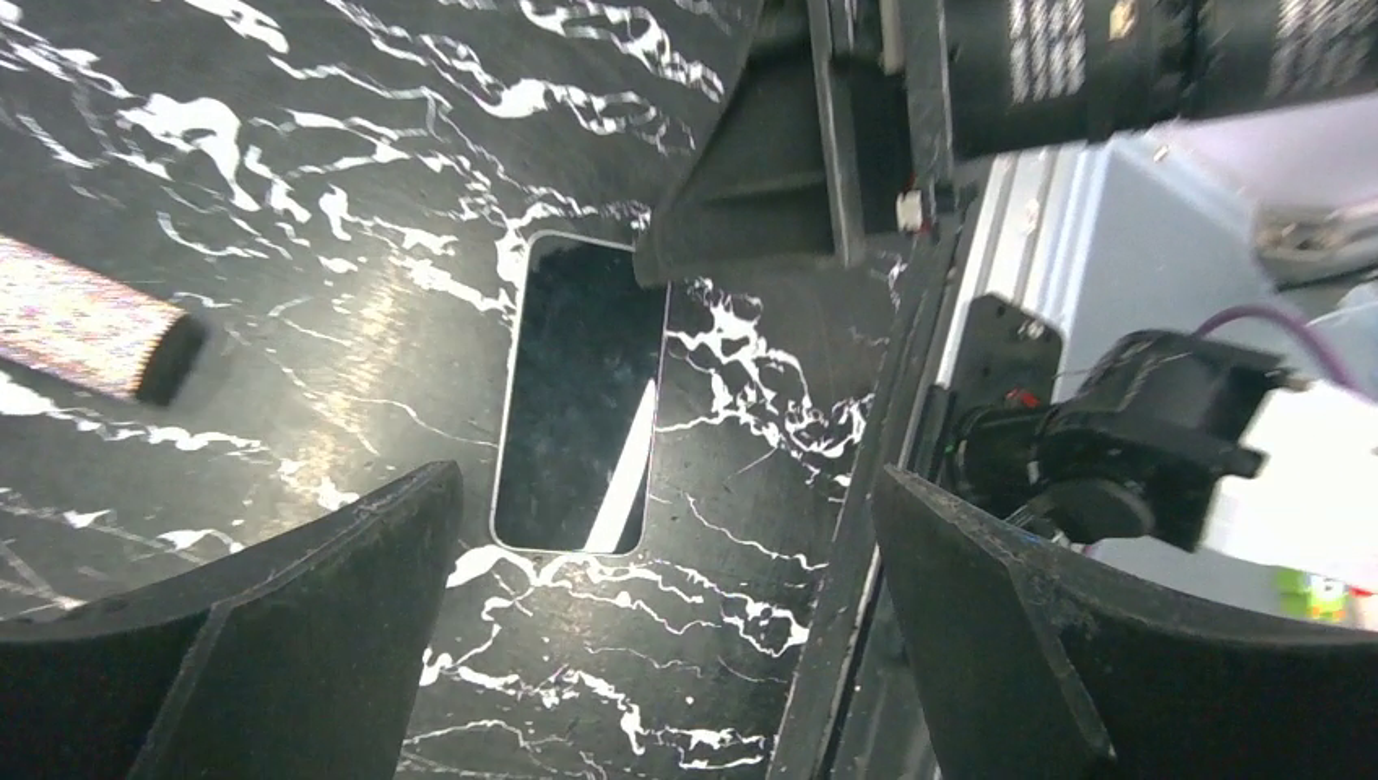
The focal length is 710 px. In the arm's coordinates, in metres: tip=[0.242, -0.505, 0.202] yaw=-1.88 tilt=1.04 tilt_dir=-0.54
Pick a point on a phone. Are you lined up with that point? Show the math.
Phone: pixel (590, 320)
Going straight down, the gripper lands at: (522, 479)
Offset right in the picture ≈ 0.030 m
Offset up in the picture ≈ 0.076 m
Picture right, in the arm's axes = (cos(yaw), sin(yaw)) = (cos(-1.88), sin(-1.88)) = (-0.304, -0.953)
Picture up, in the arm's axes = (-sin(yaw), cos(yaw)) = (0.953, -0.304)
Move = offset right · picture right + offset up · picture up = 0.030 · (-0.304, -0.953) + 0.076 · (0.953, -0.304) = (0.063, -0.052) m
Goal = tip + move = (0.242, -0.505) + (0.063, -0.052) = (0.305, -0.557) m
Length of the move = √(0.063² + (-0.052)²) = 0.082 m
Lined up (within 0.02 m)? 0.082 ≥ 0.02, so no
